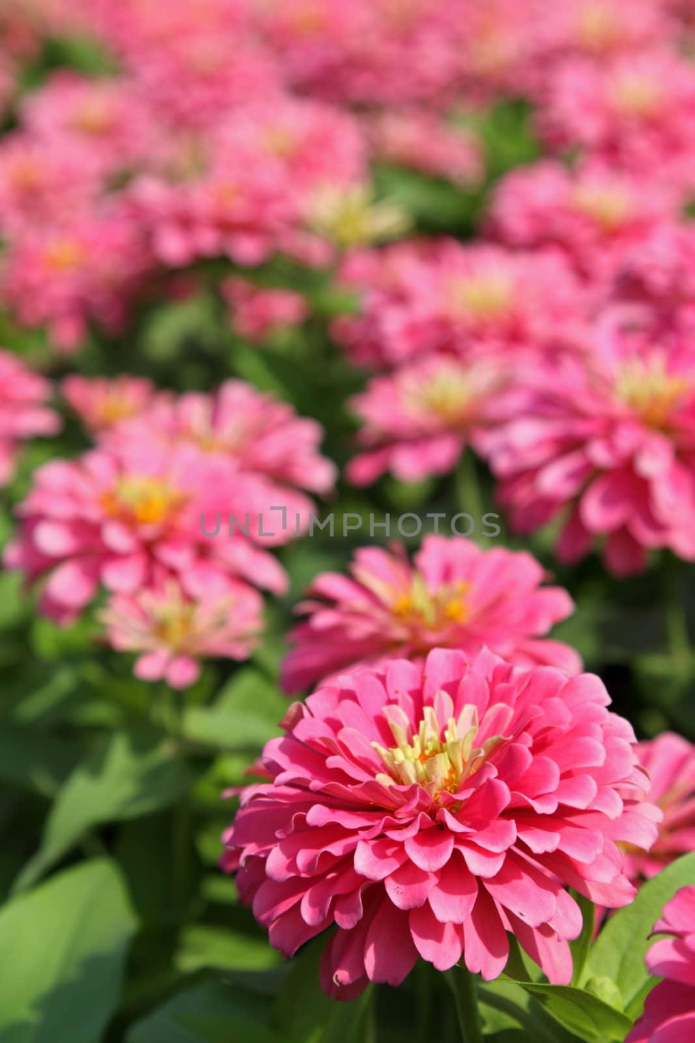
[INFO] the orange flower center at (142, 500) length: 2.2 cm
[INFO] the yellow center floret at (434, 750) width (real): 2.4 cm
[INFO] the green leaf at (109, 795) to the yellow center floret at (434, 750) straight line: 13.1 cm
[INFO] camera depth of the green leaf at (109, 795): 42.0 cm
